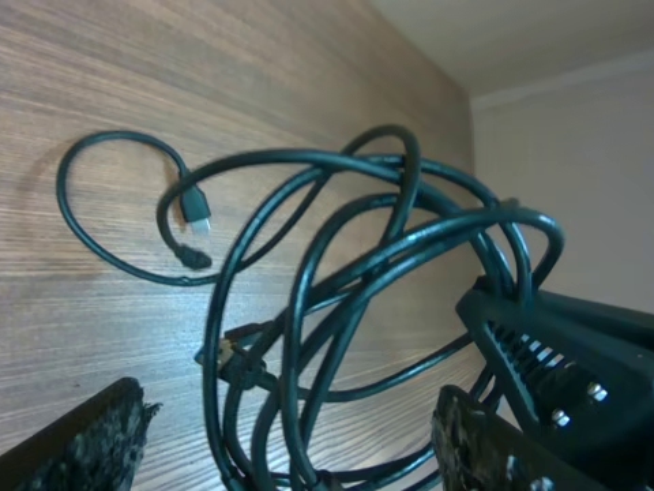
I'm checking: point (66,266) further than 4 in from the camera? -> Yes
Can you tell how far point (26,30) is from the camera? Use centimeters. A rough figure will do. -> Around 26 cm
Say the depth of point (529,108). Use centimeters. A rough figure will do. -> Around 92 cm
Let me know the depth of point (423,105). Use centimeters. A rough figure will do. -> Around 77 cm
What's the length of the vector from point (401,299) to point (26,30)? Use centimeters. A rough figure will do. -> Around 53 cm
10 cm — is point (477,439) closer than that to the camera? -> Yes
